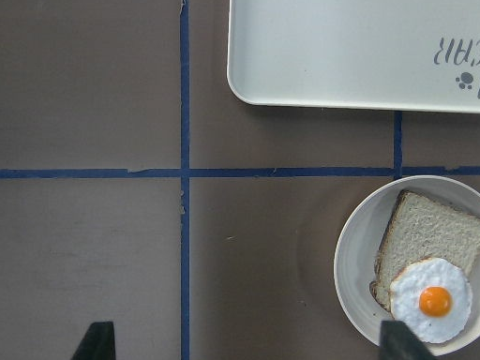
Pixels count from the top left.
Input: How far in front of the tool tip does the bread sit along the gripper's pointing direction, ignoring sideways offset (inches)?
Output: 12 inches.
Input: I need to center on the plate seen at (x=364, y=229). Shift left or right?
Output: Right.
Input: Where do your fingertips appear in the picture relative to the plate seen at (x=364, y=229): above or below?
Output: Below.
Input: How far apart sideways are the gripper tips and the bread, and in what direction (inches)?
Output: Right 9 inches.
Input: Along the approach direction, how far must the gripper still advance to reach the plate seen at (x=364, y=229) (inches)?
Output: 13 inches.
